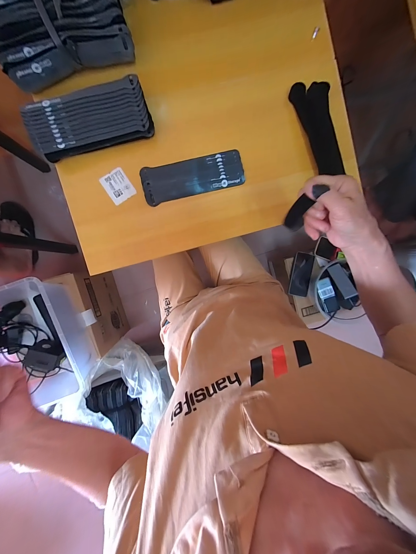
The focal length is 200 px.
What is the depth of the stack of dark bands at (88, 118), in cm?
36.1
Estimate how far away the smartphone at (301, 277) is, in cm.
76.5
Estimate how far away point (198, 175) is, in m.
0.397
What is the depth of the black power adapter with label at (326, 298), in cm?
74.4
